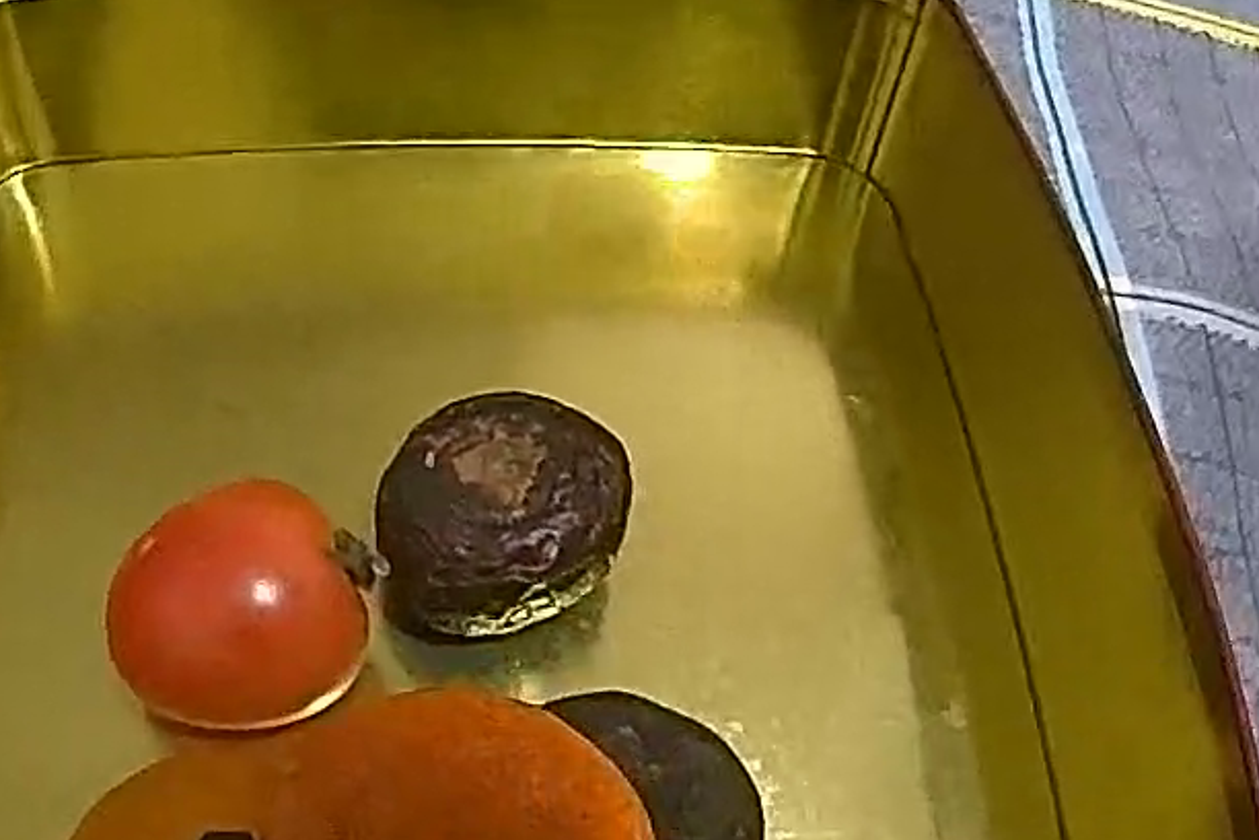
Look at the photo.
Query: Quick check: the dark brown fruit seen at 509,491 wider than 1 centimeter? Yes or no?
Result: yes
Query: Work out how far the dark brown fruit seen at 509,491 is from the camera's viewpoint. Report lengths in cm.
Result: 16.6 centimeters
Query: The red tomato seen at 235,620 — how wide is it in reality (cm)?
Result: 3.2 centimeters
Query: Guess how far the red tomato seen at 235,620 is from the lens. Report lengths in cm.
Result: 15.3 centimeters
